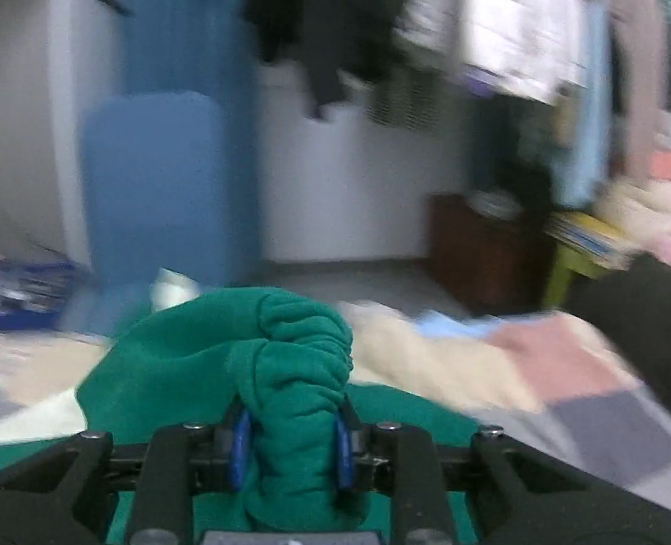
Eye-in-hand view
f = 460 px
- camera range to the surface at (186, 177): 1.31 m
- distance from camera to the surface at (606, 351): 0.75 m
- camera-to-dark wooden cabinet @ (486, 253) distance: 2.13 m
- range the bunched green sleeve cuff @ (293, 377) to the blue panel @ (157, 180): 1.31 m
